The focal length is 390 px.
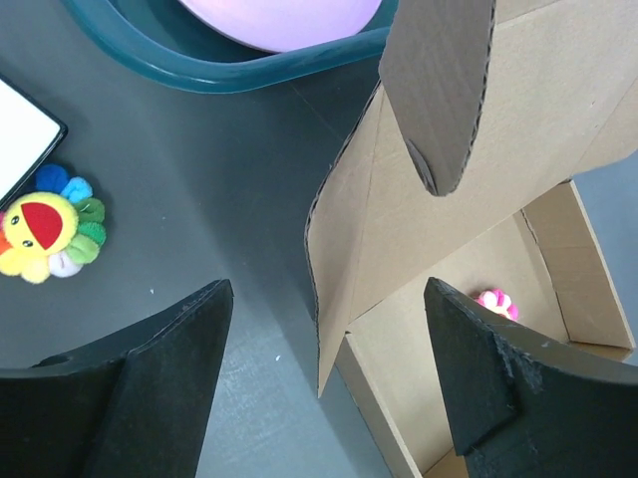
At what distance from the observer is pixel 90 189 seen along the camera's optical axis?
247 mm

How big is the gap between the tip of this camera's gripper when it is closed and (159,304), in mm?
171

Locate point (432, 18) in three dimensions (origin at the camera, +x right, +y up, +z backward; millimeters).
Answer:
(21, 43, -75)

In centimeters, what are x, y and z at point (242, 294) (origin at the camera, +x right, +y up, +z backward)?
(-6.1, -4.1, -29.5)

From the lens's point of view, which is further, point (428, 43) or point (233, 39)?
point (233, 39)

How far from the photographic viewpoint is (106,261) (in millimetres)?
260

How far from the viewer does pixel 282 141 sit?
310 millimetres

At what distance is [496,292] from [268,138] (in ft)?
0.845

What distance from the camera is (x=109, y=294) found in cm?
26.0

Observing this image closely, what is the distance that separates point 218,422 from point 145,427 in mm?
228

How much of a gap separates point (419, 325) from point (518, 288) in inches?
5.06

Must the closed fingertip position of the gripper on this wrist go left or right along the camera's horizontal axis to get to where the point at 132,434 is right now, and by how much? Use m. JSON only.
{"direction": "left", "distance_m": 0.039}

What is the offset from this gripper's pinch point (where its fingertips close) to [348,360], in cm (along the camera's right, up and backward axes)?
(1.7, -7.0, -13.5)

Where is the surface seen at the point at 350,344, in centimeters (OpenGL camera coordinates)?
(1.8, -7.0, -26.2)

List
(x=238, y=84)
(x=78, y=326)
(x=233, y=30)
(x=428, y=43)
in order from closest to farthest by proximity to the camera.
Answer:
(x=428, y=43), (x=238, y=84), (x=78, y=326), (x=233, y=30)

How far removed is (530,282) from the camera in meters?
0.409

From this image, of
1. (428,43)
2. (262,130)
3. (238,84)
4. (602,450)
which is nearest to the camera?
(602,450)

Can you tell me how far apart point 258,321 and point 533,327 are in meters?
0.294

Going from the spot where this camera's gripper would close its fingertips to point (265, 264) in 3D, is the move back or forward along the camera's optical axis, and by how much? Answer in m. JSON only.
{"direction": "forward", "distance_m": 0.153}

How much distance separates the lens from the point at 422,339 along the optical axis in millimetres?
353

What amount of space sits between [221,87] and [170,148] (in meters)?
0.086

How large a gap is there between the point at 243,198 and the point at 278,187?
29mm

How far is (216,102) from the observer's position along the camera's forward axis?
29.1cm

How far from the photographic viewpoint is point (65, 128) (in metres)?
0.229

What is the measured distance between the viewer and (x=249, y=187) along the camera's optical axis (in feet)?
0.982

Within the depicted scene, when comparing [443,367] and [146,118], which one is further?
[146,118]
